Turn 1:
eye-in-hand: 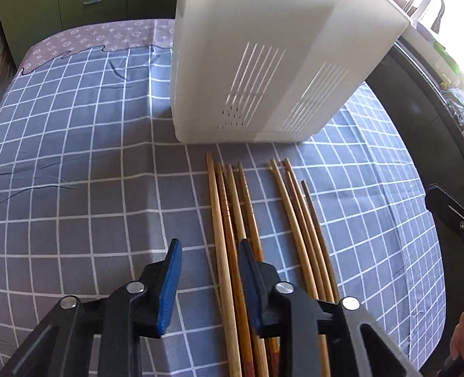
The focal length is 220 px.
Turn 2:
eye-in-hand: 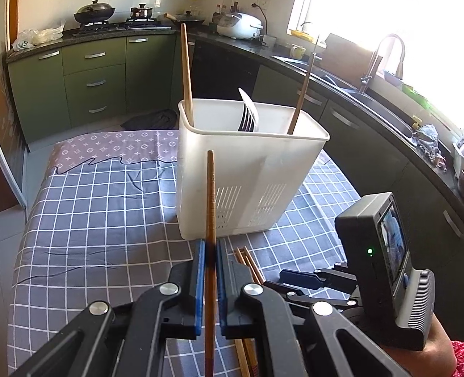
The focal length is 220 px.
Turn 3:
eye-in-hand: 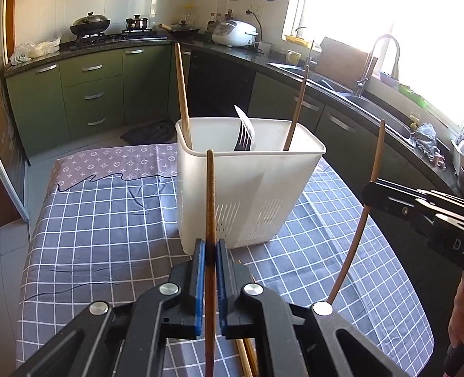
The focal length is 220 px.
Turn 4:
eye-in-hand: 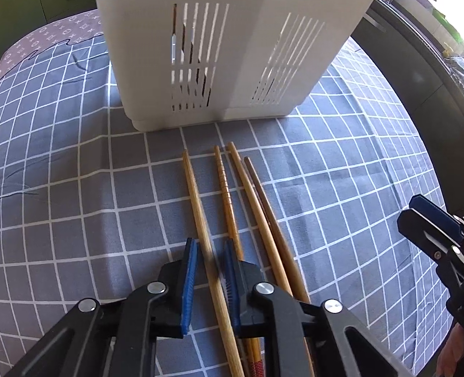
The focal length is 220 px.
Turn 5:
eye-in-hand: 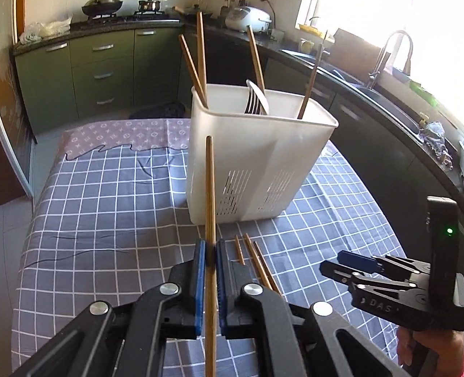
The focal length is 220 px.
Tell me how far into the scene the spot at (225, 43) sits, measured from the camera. 1.149 m
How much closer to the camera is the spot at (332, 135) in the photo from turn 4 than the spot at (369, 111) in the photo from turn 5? 0.506 m
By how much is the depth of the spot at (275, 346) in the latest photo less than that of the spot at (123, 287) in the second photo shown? 0.154 m
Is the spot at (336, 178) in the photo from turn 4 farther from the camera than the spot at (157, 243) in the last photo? No
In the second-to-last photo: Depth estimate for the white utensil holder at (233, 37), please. 0.090 m
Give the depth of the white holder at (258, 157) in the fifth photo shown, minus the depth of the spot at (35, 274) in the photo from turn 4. 0.113 m
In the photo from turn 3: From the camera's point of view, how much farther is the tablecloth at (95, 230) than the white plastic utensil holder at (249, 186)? 0.056 m
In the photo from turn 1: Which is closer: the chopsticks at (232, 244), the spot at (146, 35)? The chopsticks at (232, 244)
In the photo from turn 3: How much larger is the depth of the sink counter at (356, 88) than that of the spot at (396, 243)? 0.288 m
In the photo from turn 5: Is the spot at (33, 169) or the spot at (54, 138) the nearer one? The spot at (33, 169)
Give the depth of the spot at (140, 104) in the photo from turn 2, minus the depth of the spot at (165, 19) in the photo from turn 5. 0.334 m
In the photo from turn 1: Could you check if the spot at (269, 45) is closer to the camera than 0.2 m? Yes
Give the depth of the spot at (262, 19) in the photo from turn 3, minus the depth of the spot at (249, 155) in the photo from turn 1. 1.195 m
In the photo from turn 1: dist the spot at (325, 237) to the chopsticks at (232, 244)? 0.084 m
